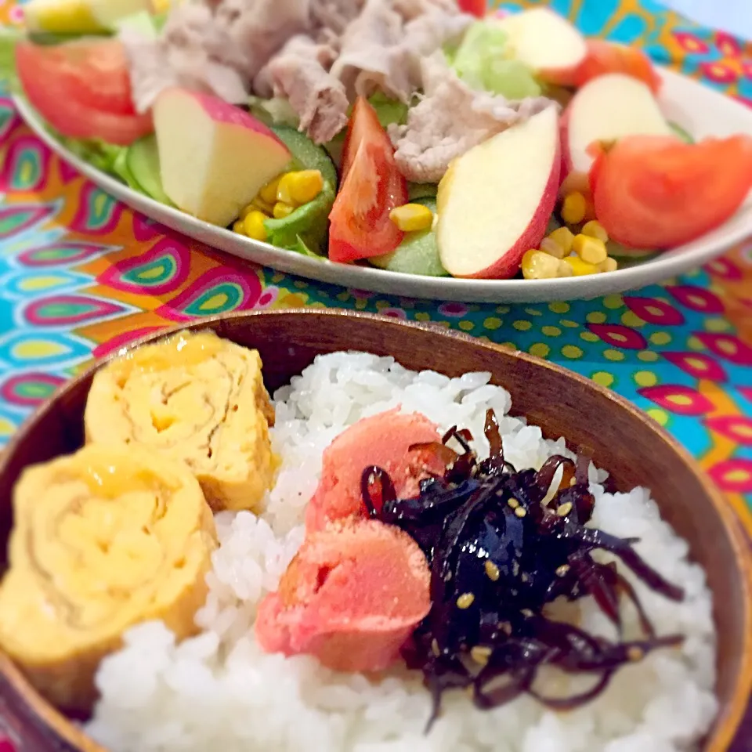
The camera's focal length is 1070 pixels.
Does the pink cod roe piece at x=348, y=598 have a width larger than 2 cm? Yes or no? Yes.
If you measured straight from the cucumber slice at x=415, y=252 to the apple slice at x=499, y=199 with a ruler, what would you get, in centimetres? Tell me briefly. The distance from the cucumber slice at x=415, y=252 to the apple slice at x=499, y=199 is 3.1 cm.
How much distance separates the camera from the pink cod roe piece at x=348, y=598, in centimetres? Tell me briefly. Along the camera's viewing axis, the pink cod roe piece at x=348, y=598 is 22.8 cm out.
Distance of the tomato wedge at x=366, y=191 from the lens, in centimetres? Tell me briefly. The estimated depth of the tomato wedge at x=366, y=191 from the camera is 33.9 cm.
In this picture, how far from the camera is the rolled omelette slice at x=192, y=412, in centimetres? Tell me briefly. The rolled omelette slice at x=192, y=412 lies at roughly 25.1 cm from the camera.
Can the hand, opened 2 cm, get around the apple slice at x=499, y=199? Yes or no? No.
